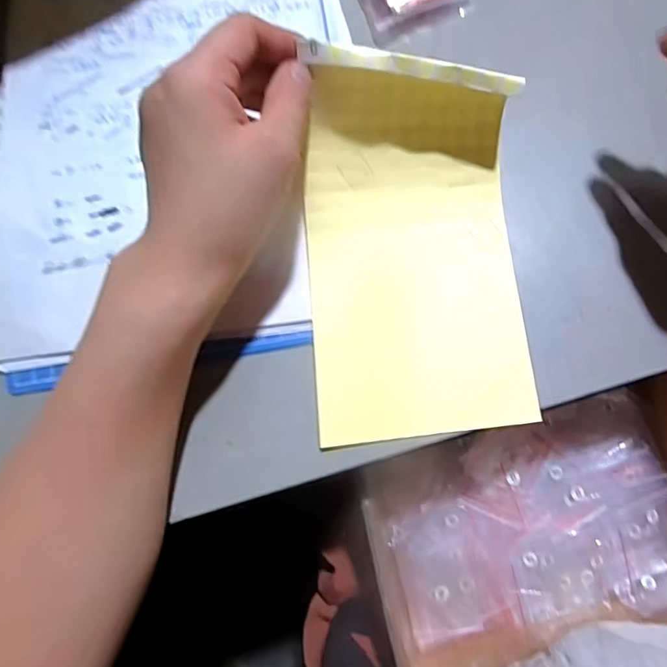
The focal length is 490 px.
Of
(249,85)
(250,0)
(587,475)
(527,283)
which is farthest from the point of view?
(587,475)

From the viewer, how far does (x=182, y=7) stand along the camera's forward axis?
334 mm

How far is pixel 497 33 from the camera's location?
317 millimetres

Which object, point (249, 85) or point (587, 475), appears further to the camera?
point (587, 475)

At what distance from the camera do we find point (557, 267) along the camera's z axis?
287 mm

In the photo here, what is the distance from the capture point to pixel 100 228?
0.32 m

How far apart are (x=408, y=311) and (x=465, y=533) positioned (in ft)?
0.62

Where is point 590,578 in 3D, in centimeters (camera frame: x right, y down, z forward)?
(19.8, 18.5, 36.9)

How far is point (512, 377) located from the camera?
280mm

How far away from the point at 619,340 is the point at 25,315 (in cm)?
34.8

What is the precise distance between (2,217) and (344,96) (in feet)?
0.75

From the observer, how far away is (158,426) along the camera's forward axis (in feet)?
0.82

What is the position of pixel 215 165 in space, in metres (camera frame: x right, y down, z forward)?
(-0.049, -0.074, 0.214)

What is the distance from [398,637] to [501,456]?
0.450ft

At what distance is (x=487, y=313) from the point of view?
29.0 centimetres

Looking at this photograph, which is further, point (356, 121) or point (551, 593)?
point (551, 593)

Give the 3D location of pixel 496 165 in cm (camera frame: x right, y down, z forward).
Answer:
(10.6, -10.9, 29.2)

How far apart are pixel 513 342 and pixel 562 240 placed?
0.07 metres

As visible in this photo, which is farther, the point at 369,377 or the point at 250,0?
the point at 250,0

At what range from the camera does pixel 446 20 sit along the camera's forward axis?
32.1 centimetres

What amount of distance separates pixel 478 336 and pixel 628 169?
0.15 metres

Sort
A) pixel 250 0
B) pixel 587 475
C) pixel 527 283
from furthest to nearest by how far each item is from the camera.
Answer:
pixel 587 475 > pixel 250 0 > pixel 527 283

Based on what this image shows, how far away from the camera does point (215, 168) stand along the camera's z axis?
0.21m
